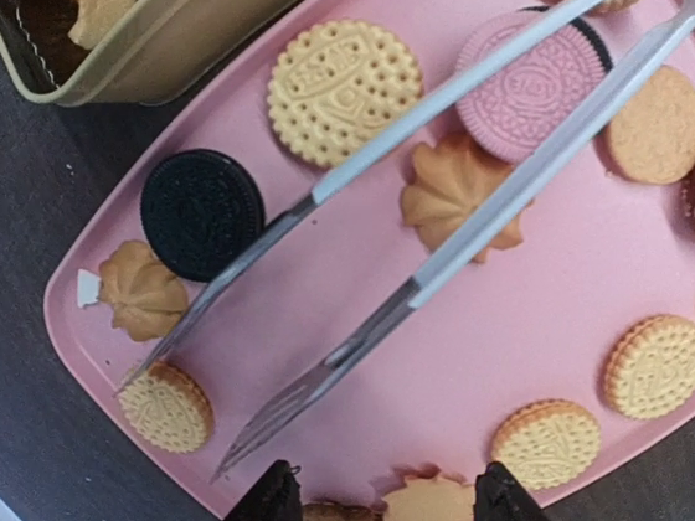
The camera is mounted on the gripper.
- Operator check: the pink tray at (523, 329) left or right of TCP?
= right
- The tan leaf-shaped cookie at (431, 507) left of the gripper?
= no
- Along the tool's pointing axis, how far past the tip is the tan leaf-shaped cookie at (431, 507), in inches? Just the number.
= 1.7
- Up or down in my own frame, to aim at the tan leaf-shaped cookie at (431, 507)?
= down
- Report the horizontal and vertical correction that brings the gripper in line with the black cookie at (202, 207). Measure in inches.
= left by 2.4, up by 2.0
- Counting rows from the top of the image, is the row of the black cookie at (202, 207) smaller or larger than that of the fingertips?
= smaller
